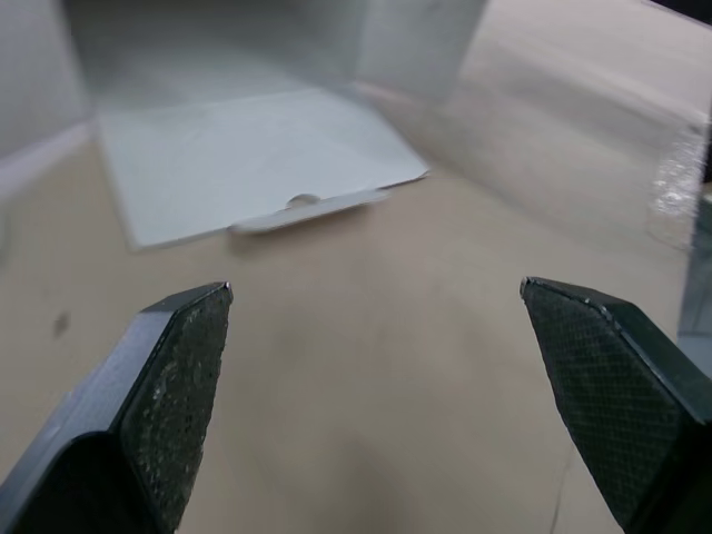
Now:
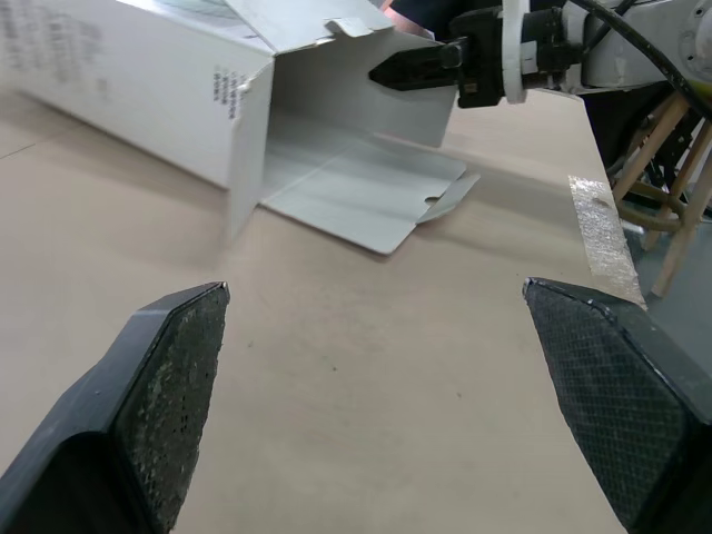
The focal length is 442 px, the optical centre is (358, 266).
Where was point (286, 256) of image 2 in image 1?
[397, 101]
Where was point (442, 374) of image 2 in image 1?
[502, 206]
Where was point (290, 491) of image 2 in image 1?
[377, 238]
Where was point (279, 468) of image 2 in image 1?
[372, 225]
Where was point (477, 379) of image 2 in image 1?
[529, 217]
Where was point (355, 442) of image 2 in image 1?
[427, 226]
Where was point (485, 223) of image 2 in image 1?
[574, 116]
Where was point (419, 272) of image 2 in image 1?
[504, 137]
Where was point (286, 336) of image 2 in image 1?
[388, 153]
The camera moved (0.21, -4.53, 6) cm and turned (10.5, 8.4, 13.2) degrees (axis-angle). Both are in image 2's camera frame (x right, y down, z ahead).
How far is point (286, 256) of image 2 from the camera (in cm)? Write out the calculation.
In image 1: (397, 101)
Lens distortion: small
With the camera's turn undone = (397, 101) rotated by (-10.5, -8.4, -13.2) degrees = (304, 190)
Disparity in y = 190 - 256 = -66 px
Pixels from centre = 190 - 266 = -76 px
Depth = (focal length × move down - pixels from centre × move ahead) / disparity = (442 × (-4.53) - (-76) × 6) / (-66) = (-2002.26 - (-456)) / (-66) = -1546.26 / (-66) = 23.4 cm
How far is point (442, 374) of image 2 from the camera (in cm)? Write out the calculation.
In image 1: (502, 206)
Lens distortion: small
With the camera's turn undone = (502, 206) rotated by (-10.5, -8.4, -13.2) degrees = (425, 265)
Disparity in y = 265 - 374 = -109 px
Pixels from centre = 265 - 266 = -1 px
Depth = (focal length × move down - pixels from centre × move ahead) / disparity = (442 × (-4.53) - (-1) × 6) / (-109) = (-2002.26 - (-6)) / (-109) = -1996.26 / (-109) = 18.3 cm
